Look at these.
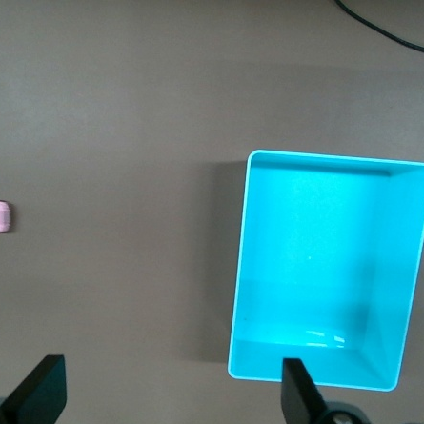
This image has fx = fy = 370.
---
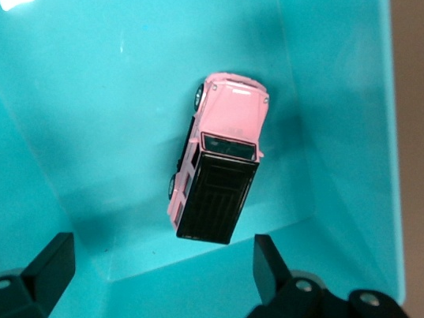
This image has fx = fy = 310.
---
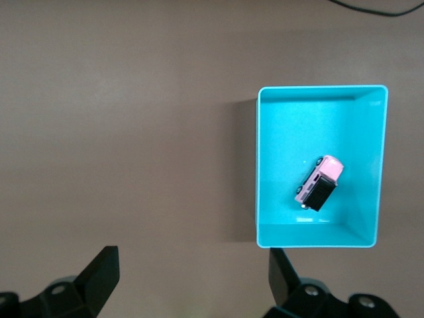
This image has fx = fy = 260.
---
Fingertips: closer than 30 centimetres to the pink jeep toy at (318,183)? no
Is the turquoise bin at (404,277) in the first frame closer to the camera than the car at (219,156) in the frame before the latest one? no
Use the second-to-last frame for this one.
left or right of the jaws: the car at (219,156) right
